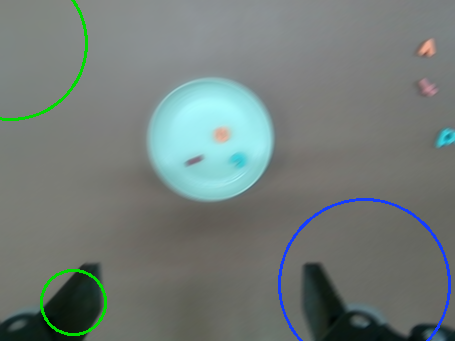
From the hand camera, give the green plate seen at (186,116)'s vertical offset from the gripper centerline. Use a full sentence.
In end-effector coordinates, the vertical delta from the gripper's pointing axis to the green plate seen at (186,116) is 69 mm up.
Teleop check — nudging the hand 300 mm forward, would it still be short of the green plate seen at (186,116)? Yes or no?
Yes
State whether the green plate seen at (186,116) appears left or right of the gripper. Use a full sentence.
Relative to the gripper, the green plate seen at (186,116) is on the left.
